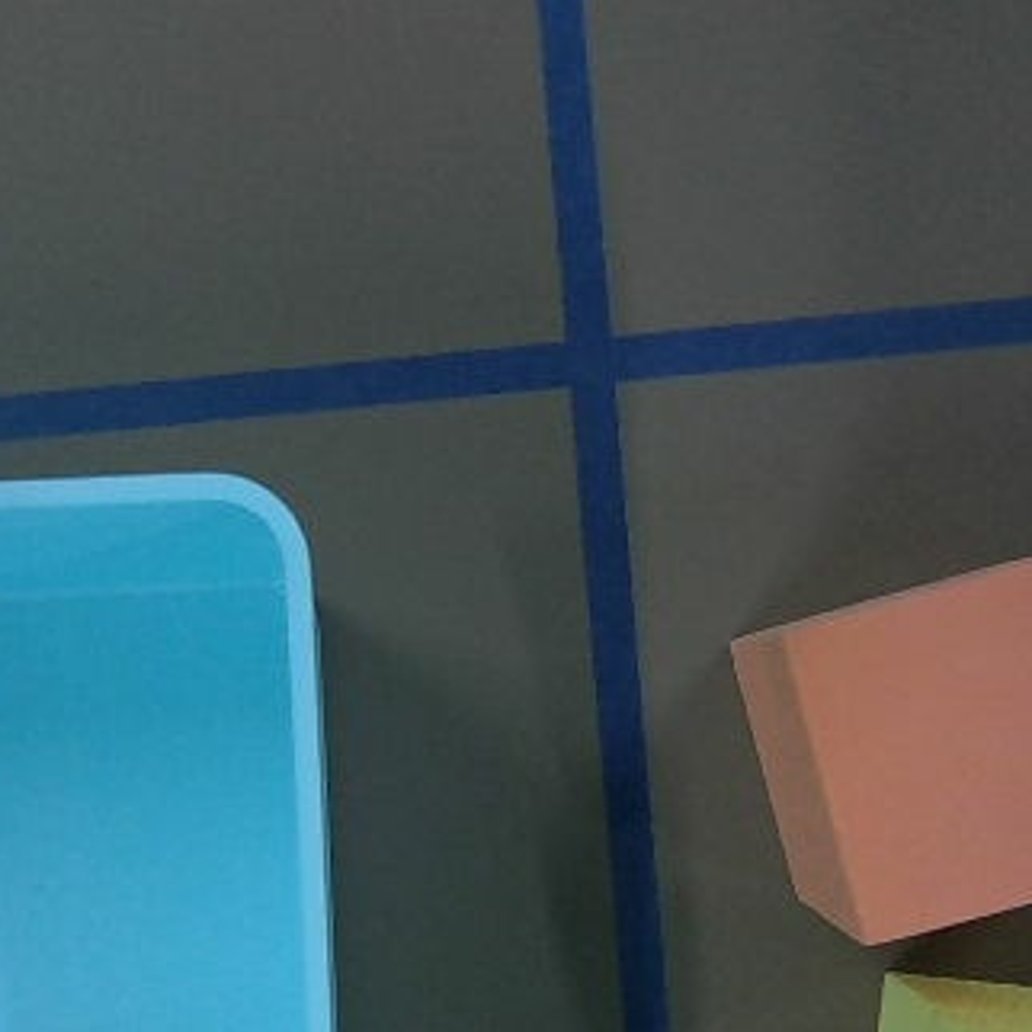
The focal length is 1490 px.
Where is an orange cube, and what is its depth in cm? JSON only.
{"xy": [959, 738], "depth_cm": 27.2}
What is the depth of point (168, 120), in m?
0.329
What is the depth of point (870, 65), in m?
0.323
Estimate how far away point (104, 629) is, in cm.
33.3
